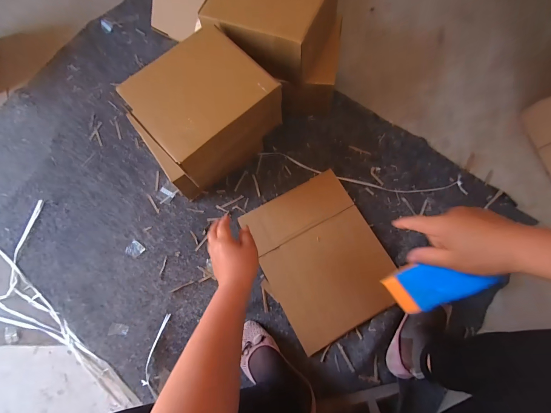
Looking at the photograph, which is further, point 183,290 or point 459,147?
point 459,147

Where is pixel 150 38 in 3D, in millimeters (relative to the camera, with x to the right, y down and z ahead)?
(-436, -589, 929)

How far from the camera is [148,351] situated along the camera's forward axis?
2.097 ft

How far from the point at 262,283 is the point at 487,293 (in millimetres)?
579

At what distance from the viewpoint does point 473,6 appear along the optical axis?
1.02 metres

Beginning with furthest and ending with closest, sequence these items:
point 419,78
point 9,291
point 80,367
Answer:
point 419,78 → point 9,291 → point 80,367

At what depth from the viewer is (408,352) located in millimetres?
563

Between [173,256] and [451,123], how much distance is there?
2.987 ft

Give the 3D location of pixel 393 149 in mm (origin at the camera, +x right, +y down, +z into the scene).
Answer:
(348, -167, 783)

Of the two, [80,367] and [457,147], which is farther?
[457,147]

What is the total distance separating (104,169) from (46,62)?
50.2 cm

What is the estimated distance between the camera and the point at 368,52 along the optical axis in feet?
3.12

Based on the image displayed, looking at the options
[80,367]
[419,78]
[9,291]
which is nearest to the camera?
[80,367]

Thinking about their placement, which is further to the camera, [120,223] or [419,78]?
[419,78]

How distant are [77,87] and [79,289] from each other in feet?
2.13

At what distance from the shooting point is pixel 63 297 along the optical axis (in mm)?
700

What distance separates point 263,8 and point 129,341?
86.0cm

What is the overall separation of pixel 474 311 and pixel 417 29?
953 mm

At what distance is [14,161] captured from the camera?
2.728 ft

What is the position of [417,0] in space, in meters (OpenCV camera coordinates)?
(0.569, -0.830, 1.068)

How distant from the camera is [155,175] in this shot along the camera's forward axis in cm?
78.0

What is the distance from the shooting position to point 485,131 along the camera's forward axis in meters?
0.81

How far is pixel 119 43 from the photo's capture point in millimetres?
928
